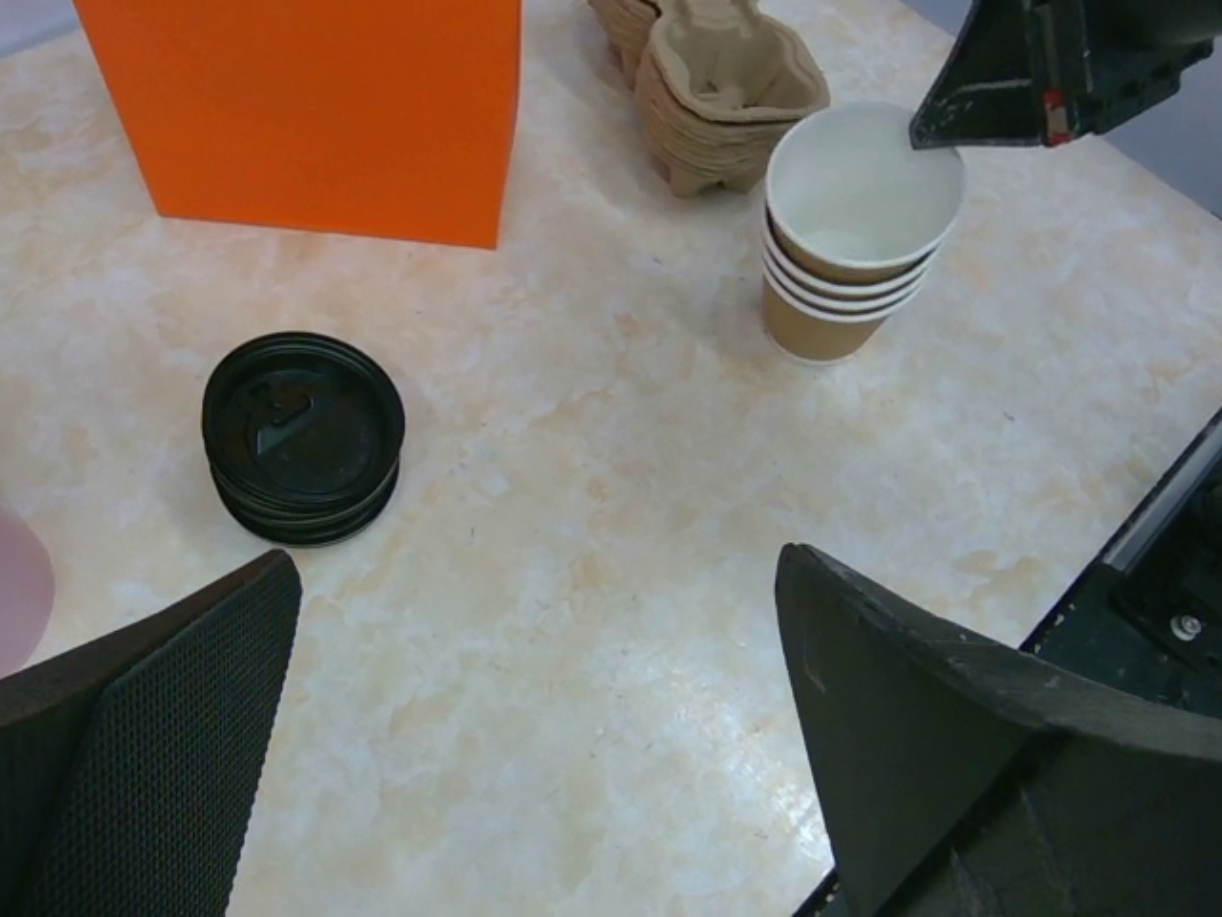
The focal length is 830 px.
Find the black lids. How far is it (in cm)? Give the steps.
Pixel: (302, 436)
Opposite edges: (304, 333), (304, 545)
Size in the image = 545 - 333 = 212 px
True size: about 10.3 cm
Distance = focal length * true size / size in the image = 830 * 10.3 / 212 = 40.3 cm
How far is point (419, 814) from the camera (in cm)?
36.7
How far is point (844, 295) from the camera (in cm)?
41.5
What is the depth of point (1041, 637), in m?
0.438
